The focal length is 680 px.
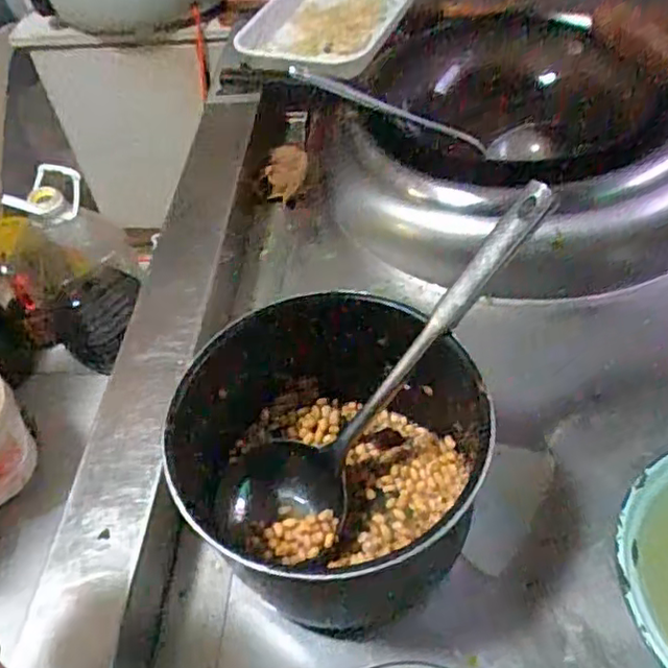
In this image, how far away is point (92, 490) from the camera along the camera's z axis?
0.582 m

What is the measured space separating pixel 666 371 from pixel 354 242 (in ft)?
1.223

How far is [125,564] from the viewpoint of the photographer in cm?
54.0

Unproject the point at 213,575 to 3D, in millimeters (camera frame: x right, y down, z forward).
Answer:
(-102, 203, 569)

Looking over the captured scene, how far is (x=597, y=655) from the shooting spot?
508 mm

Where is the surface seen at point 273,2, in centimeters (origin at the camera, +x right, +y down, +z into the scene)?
(-9.5, -52.7, 107.5)

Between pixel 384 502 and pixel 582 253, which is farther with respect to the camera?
pixel 582 253

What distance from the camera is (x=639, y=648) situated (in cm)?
50.4

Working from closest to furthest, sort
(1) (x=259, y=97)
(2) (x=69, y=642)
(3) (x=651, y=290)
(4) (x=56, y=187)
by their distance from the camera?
(2) (x=69, y=642) < (3) (x=651, y=290) < (1) (x=259, y=97) < (4) (x=56, y=187)

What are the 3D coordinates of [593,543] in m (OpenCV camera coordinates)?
(0.218, 0.176, 0.568)

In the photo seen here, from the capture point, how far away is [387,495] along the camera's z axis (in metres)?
0.597

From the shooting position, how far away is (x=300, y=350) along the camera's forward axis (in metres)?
0.591

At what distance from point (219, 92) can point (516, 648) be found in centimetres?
78.6

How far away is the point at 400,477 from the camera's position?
1.963 feet

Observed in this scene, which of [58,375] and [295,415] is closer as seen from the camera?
[295,415]

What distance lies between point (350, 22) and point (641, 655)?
1.035 metres

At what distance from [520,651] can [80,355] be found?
1.385 meters

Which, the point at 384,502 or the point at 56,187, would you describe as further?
the point at 56,187

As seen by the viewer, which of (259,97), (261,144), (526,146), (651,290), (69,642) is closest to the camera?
(69,642)

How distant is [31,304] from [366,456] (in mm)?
1233

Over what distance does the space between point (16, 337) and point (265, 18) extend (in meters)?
1.012

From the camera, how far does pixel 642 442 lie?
2.025 feet

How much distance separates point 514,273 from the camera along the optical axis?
71.9 cm
